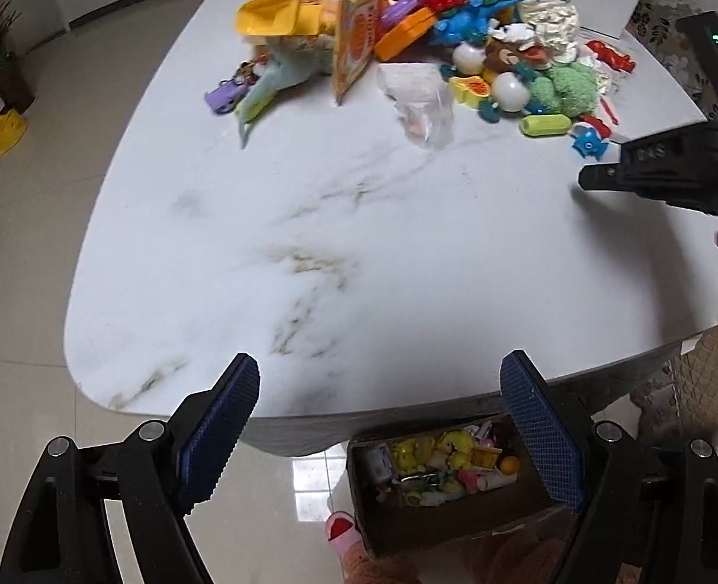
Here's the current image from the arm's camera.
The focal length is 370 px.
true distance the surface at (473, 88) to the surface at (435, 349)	22.8 cm
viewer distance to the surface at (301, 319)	20.4 cm
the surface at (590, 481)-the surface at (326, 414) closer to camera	the surface at (590, 481)
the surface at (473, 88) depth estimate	27.0 cm
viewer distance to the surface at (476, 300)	20.9 cm
